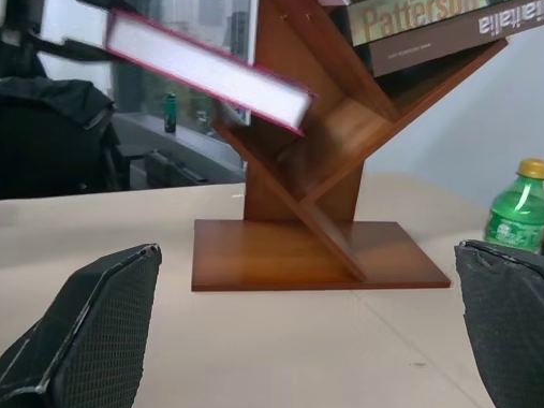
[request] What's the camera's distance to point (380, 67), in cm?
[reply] 38.4 cm
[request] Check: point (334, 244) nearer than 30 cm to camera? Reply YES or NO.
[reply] NO
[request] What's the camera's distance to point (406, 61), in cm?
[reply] 38.6 cm
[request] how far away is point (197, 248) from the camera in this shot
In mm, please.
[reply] 523 mm
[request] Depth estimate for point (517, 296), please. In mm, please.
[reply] 75 mm
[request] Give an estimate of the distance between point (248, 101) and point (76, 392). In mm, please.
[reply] 319 mm
